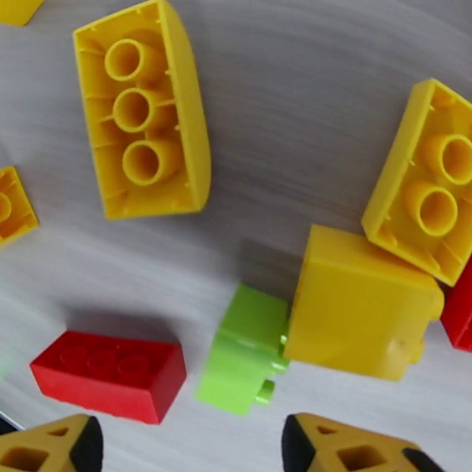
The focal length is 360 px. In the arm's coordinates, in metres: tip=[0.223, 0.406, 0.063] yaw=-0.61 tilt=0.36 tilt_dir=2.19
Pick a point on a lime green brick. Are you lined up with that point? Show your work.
Lime green brick: at (244, 348)
Spot straight below the gripper: (225, 392)
Gap right in the image ≈ 0.005 m
Gap up in the image ≈ 0.018 m
Image right, in the arm's axes = (cos(yaw), sin(yaw)) = (cos(-0.61), sin(-0.61)) = (0.820, -0.573)
Image up, in the arm's axes = (-sin(yaw), cos(yaw)) = (0.573, 0.820)
Move = gap right · image right + gap up · image up = 0.005 · (0.820, -0.573) + 0.018 · (0.573, 0.820) = (0.014, 0.012) m
Goal = tip + move = (0.223, 0.406) + (0.014, 0.012) = (0.237, 0.418) m
Distance to move = √(0.014² + 0.012²) = 0.018 m
Lined up (within 0.02 m)? 0.018 < 0.02, so yes
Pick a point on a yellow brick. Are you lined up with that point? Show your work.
Yellow brick: at (360, 314)
Spot straight below the gripper: (225, 392)
Gap right in the image ≈ 0.035 m
Gap up in the image ≈ 0.034 m
Image right, in the arm's axes = (cos(yaw), sin(yaw)) = (cos(-0.61), sin(-0.61)) = (0.820, -0.573)
Image up, in the arm's axes = (-sin(yaw), cos(yaw)) = (0.573, 0.820)
Move = gap right · image right + gap up · image up = 0.035 · (0.820, -0.573) + 0.034 · (0.573, 0.820) = (0.048, 0.008) m
Goal = tip + move = (0.223, 0.406) + (0.048, 0.008) = (0.271, 0.414) m
Distance to move = √(0.048² + 0.008²) = 0.049 m
Lined up (within 0.02 m)? 0.049 ≥ 0.02, so no
